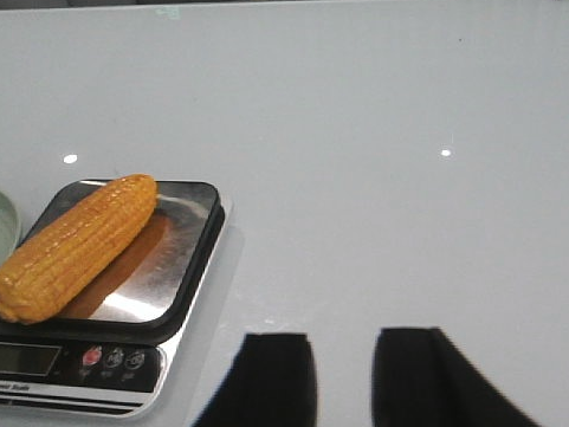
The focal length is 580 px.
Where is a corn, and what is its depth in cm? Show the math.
Location: (58, 260)
Endpoints: (1, 316), (147, 175)
Size in the image = √((147 - 1)² + (316 - 175)²) = 203 px
True size ≈ 13.3 cm
Depth = focal length × true size / size in the image = 580 × 13.3 / 203 = 38.0 cm
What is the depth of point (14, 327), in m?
0.396
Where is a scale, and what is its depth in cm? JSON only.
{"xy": [101, 357], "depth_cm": 37.1}
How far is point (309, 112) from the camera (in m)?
0.611
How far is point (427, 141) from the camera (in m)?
0.557
